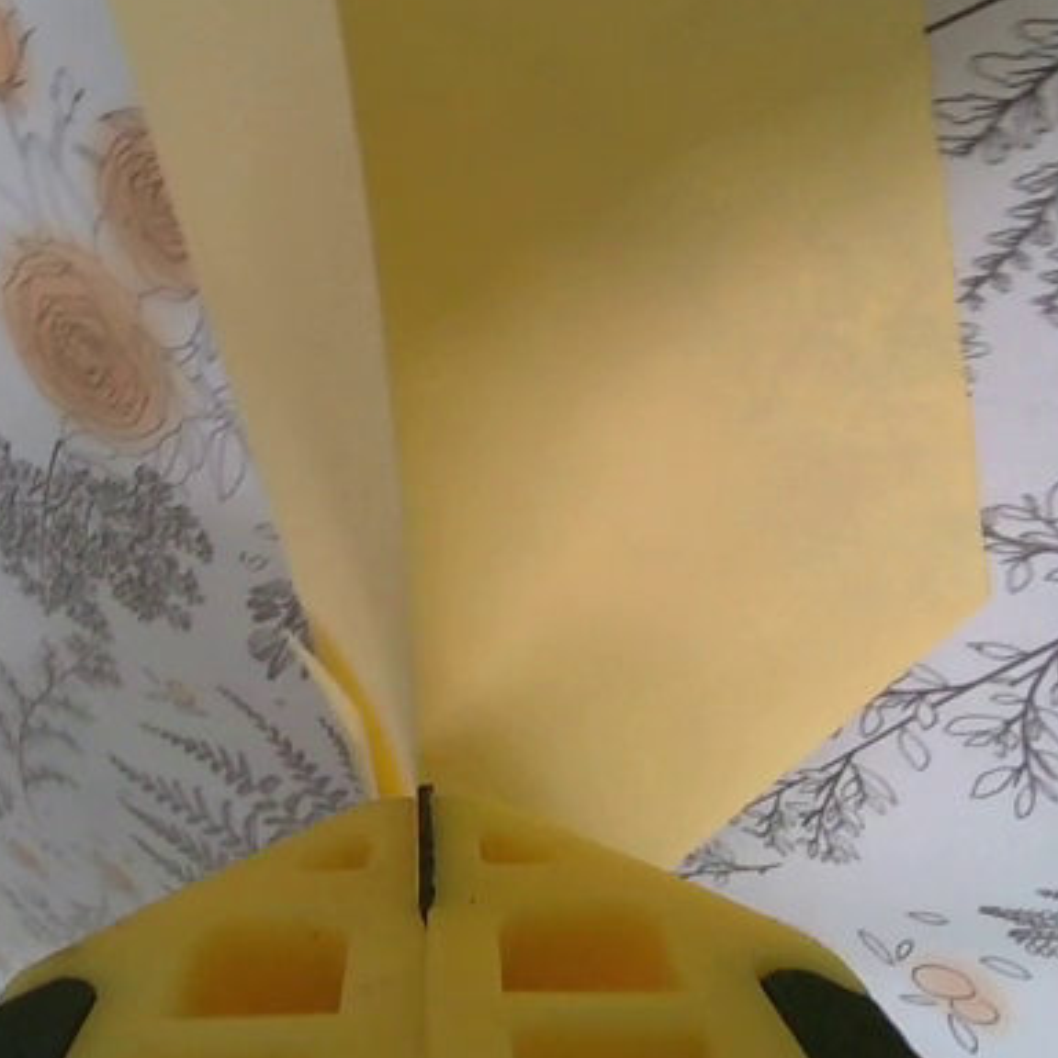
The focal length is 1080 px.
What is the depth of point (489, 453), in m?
0.14
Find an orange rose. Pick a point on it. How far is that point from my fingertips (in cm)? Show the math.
Where the fingertips would meet: at (424, 849), depth ≈ 9.3 cm
Orange rose: at (81, 337), depth ≈ 19.4 cm
Forward = object depth − fingertip depth = 19.4 − 9.3 = 10.1 cm
Right of the fingertips ≈ -6.0 cm
Down from the fingertips ≈ -5.4 cm
Straight-line distance = √(forward² + right² + down²) = √(10.1² + (-6.0)² + (-5.4)²) = 12.9 cm
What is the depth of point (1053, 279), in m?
0.10
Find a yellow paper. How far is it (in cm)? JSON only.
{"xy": [632, 26], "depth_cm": 10.9}
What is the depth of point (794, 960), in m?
0.06
